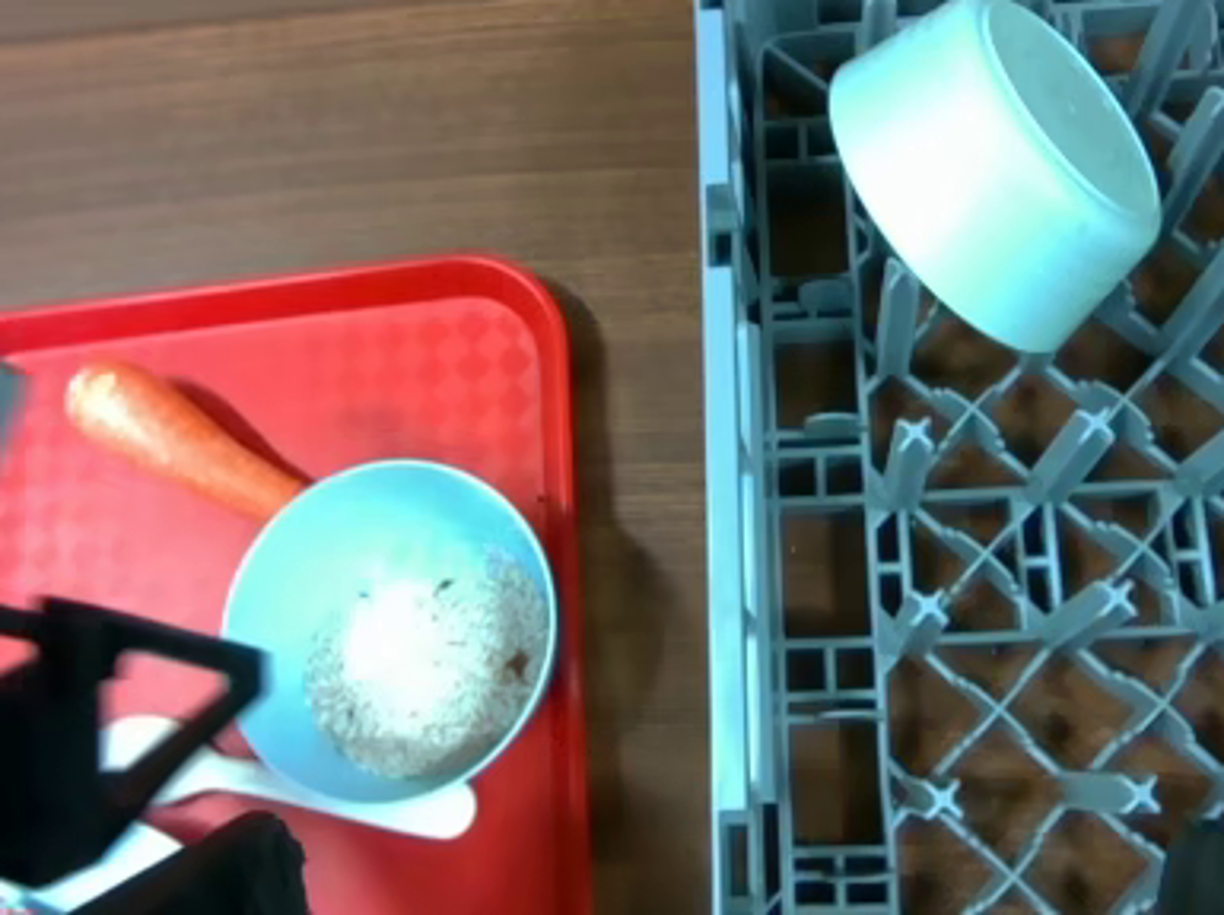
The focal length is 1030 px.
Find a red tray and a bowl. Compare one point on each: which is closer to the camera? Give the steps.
Red tray: at (367, 363), depth ≈ 43.1 cm
Bowl: at (389, 503), depth ≈ 38.2 cm
Comparison: 38.2 < 43.1
Closer: bowl
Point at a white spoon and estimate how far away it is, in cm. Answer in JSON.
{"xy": [430, 818], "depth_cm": 37.5}
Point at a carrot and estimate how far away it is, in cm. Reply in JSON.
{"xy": [141, 420], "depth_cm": 39.9}
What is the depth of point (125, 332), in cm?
44.4
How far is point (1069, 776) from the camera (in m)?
0.34
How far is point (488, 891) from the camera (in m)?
0.37
